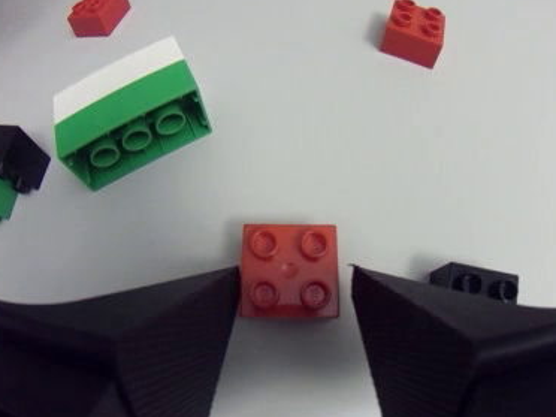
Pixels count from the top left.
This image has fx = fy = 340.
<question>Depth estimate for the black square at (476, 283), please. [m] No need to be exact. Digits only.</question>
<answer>0.10</answer>
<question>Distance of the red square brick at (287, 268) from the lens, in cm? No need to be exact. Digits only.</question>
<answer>14</answer>
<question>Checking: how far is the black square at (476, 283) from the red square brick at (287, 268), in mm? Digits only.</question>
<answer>75</answer>
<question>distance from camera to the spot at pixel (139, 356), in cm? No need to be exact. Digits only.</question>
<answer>6</answer>
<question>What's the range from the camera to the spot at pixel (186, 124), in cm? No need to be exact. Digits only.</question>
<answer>15</answer>
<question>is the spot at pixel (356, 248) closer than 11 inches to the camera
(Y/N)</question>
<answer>Y</answer>
